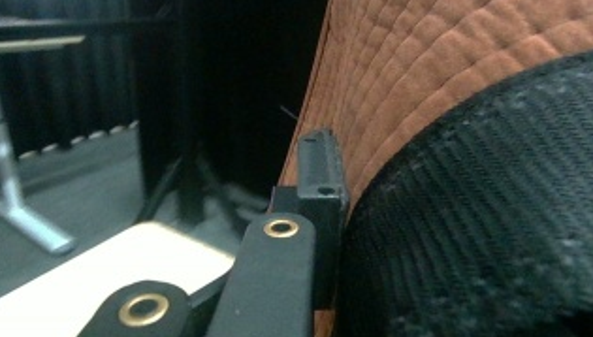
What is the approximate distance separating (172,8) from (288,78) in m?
0.43

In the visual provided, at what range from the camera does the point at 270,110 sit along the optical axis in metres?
1.46

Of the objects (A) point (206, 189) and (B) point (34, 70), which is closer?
(A) point (206, 189)

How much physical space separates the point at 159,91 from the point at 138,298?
4.723 feet

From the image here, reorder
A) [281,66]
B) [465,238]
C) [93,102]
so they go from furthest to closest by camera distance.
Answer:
1. [93,102]
2. [281,66]
3. [465,238]

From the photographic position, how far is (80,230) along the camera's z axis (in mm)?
1559

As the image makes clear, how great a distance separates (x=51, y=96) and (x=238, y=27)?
124.5 centimetres

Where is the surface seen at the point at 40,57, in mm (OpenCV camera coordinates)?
(-1235, -536, 1953)

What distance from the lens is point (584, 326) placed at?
54 mm

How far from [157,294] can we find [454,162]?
0.05 metres

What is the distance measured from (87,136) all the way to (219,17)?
1330 millimetres

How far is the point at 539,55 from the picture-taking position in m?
0.07

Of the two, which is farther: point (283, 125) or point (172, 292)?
point (283, 125)

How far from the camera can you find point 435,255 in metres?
0.06

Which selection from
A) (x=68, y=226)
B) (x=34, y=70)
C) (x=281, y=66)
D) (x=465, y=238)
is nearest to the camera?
(x=465, y=238)

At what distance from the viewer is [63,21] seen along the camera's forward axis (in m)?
1.09

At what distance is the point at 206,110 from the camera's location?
1499mm

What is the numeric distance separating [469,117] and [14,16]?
7.309 ft

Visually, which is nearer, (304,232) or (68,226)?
(304,232)

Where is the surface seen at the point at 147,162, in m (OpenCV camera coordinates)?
(-0.540, -0.021, 1.492)

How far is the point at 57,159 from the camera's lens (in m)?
2.08

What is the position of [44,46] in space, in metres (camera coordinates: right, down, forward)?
(-0.687, -0.334, 1.102)

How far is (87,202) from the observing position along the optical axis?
174.3 cm
